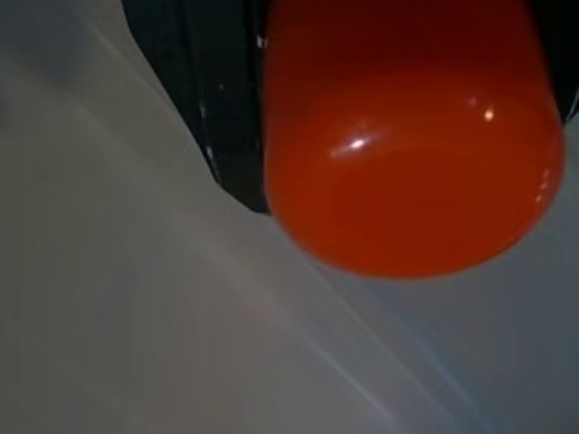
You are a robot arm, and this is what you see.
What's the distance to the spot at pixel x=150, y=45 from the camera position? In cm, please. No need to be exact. 8 cm or so.
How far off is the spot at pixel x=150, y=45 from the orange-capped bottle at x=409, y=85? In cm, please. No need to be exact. Looks like 3 cm.
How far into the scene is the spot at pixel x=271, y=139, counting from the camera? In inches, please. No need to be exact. About 3 in from the camera.
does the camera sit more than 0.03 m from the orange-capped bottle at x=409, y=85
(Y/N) Y.
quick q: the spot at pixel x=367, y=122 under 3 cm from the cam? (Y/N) N.
